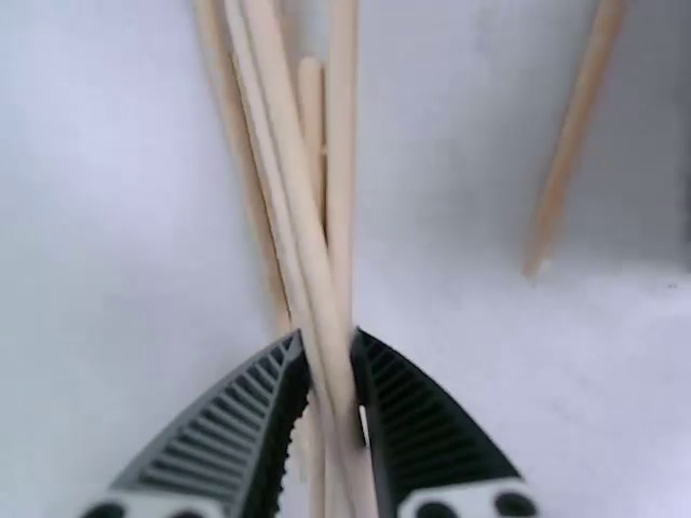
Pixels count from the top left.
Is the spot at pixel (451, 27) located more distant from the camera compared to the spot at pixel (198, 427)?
Yes
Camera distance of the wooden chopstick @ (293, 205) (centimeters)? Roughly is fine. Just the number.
12
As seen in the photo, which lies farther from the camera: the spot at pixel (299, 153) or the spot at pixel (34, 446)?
spot at pixel (34, 446)
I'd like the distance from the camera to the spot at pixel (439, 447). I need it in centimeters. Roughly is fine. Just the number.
9
